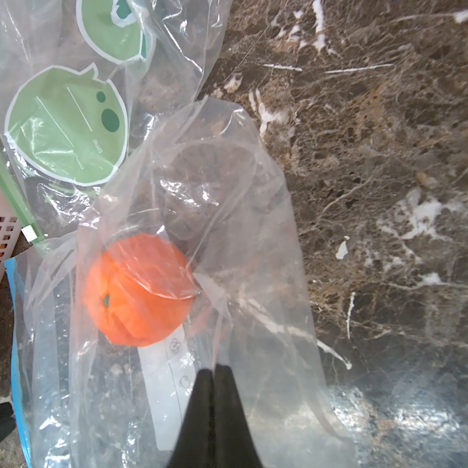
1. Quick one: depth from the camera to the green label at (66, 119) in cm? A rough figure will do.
Roughly 22 cm.
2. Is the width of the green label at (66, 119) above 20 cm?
No.
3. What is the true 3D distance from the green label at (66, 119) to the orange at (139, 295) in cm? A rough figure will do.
Roughly 15 cm.
